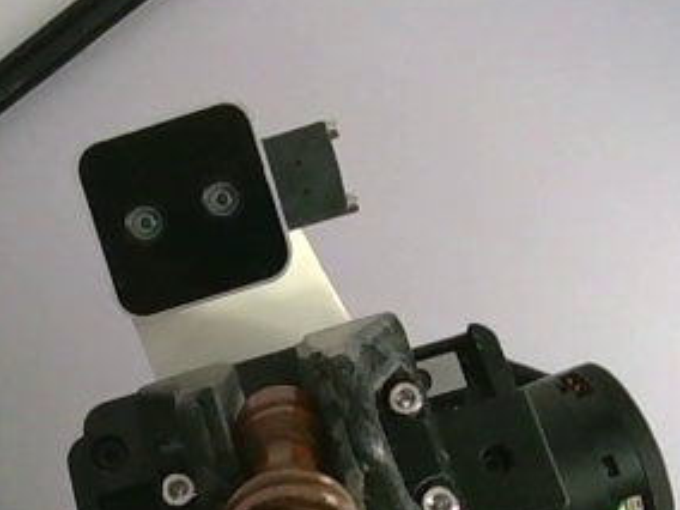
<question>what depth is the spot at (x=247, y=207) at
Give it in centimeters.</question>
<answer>21 cm.</answer>
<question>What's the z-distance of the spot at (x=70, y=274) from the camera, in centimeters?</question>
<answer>Estimated at 85 cm.</answer>
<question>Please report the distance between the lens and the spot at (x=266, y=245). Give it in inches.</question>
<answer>I'd estimate 8 in.</answer>
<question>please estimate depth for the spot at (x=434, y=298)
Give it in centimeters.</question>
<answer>The camera is 81 cm from the spot at (x=434, y=298).</answer>
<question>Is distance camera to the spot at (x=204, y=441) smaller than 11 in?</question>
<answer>Yep</answer>
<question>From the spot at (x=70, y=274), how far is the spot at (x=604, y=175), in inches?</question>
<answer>My estimate is 19 in.</answer>
